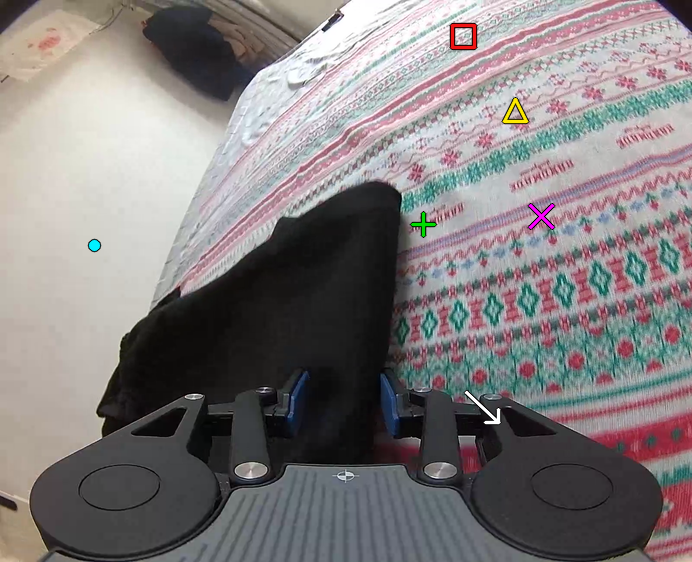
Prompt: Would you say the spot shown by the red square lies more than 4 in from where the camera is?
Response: Yep.

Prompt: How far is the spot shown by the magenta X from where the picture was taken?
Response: 5.2 in.

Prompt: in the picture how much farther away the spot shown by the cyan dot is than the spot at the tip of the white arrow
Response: 46.2 in.

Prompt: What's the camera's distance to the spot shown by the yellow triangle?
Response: 6.3 in.

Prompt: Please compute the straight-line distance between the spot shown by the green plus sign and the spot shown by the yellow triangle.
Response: 4.0 in.

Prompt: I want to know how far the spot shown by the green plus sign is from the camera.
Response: 7.5 in.

